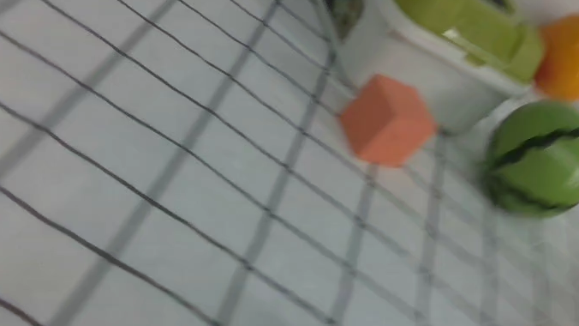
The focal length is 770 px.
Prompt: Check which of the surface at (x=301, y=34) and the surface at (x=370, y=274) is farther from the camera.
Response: the surface at (x=301, y=34)

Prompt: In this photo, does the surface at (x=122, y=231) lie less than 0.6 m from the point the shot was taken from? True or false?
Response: true

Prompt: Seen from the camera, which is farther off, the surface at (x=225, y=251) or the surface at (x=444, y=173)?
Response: the surface at (x=444, y=173)

